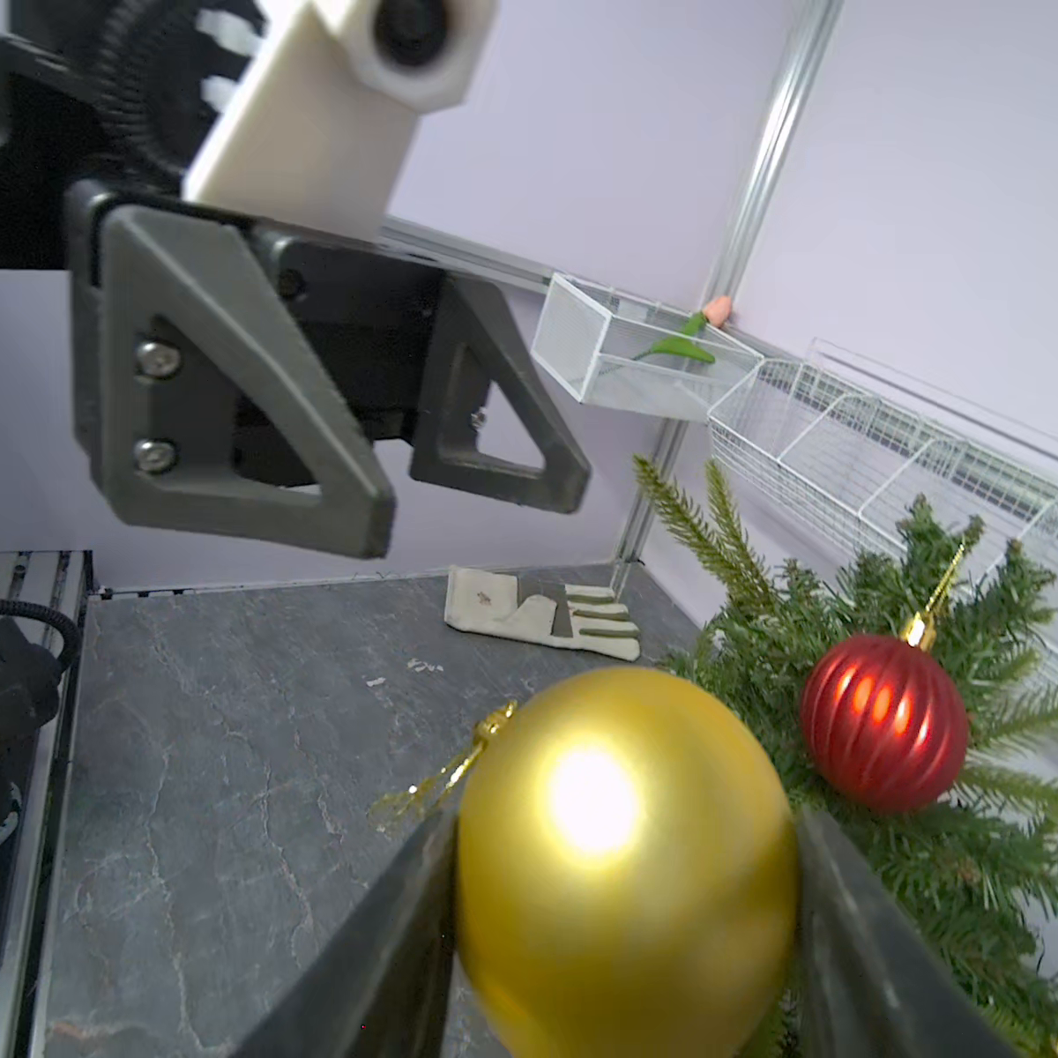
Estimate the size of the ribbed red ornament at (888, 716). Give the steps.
Real size: about 5.5 cm
Opposite edges: (847, 796), (923, 651)
Size in the image = sqrt((923 - 847)^2 + (796 - 651)^2) = 164 px
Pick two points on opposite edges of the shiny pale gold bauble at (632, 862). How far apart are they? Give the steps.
Real size: about 4.8 cm
Opposite edges: (458, 862), (797, 862)
Size in the image = 797 - 458 = 339 px
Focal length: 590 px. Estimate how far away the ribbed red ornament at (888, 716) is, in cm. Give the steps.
Depth = focal length * real size / size in the image = 590 * 5.5 / 164 = 19.8 cm
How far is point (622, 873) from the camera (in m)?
0.08
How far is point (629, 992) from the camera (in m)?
0.07
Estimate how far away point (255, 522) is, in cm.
13.3
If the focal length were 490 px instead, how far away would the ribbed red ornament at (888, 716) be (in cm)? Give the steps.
Depth = focal length * real size / size in the image = 490 * 5.5 / 164 = 16.4 cm
